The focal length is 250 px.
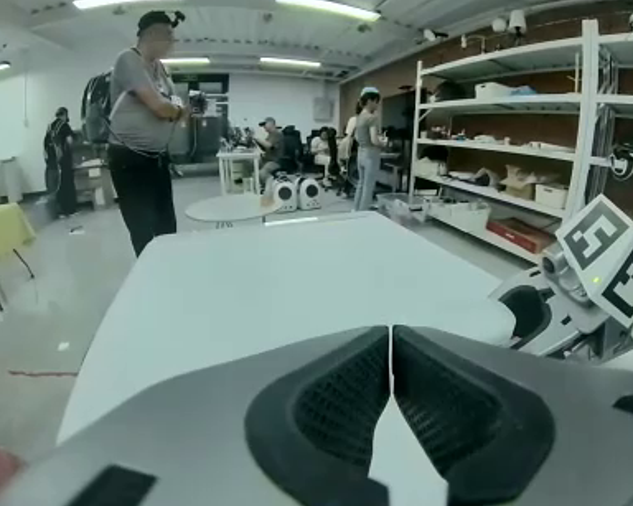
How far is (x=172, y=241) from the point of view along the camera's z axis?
59.7 centimetres

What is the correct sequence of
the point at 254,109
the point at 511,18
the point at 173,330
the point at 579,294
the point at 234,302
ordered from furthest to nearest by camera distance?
1. the point at 254,109
2. the point at 511,18
3. the point at 234,302
4. the point at 173,330
5. the point at 579,294

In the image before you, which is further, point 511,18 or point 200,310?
point 511,18

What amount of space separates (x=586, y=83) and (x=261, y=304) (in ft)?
7.19

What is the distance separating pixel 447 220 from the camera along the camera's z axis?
7.953ft

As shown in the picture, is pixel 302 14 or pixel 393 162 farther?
pixel 393 162

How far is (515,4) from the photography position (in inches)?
50.94

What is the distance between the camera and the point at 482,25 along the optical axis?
6.026 ft

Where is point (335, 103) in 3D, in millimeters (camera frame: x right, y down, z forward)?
(313, -3662, 5540)

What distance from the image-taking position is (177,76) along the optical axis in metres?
5.17

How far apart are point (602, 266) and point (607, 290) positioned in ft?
0.07

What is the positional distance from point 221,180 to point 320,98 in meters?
3.52

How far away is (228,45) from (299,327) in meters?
5.97

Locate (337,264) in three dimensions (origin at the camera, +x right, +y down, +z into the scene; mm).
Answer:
(39, 23, 491)

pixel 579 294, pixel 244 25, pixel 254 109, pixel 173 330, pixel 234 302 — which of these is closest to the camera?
pixel 579 294

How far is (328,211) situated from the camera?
351.6 centimetres

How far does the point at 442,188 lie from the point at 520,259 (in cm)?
159.5

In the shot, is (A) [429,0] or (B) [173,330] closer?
(B) [173,330]

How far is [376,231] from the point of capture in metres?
0.62

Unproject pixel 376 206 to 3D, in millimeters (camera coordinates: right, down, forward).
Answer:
(838, -648, 3462)

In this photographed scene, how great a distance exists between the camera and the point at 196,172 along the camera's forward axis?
6379 mm

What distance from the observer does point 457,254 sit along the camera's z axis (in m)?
2.19

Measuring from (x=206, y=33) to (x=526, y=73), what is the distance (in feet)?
17.18
